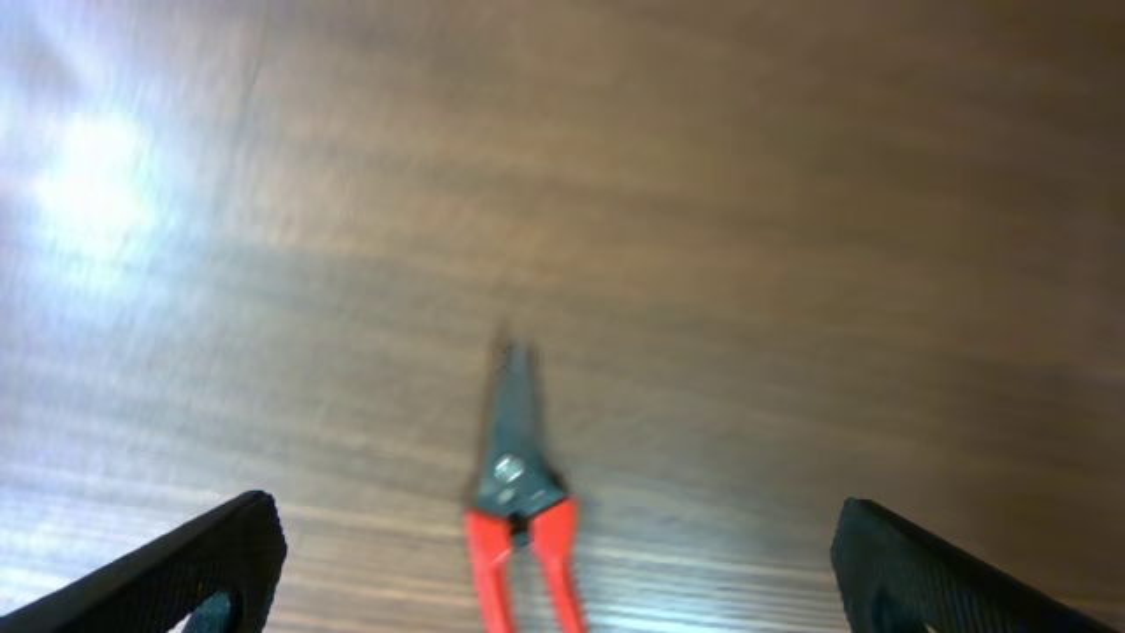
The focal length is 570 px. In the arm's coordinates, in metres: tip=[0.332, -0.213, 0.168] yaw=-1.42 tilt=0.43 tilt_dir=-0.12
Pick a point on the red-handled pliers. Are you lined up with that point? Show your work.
Red-handled pliers: at (524, 510)
Where the gripper would land: (511, 382)
Offset right in the image ≈ 0.006 m
Offset up in the image ≈ -0.059 m
Image right, in the arm's axes = (cos(yaw), sin(yaw)) = (cos(-1.42), sin(-1.42)) = (0.150, -0.989)
Image up, in the arm's axes = (-sin(yaw), cos(yaw)) = (0.989, 0.150)
Move = offset right × image right + offset up × image up = 0.006 × (0.150, -0.989) + (-0.059) × (0.989, 0.150) = (-0.057, -0.015) m
New position = tip + move = (0.332, -0.213) + (-0.057, -0.015) = (0.275, -0.228) m
Length of the move = √((-0.057)² + (-0.015)²) = 0.059 m
Lined up (within 0.02 m)? 0.059 ≥ 0.02, so no
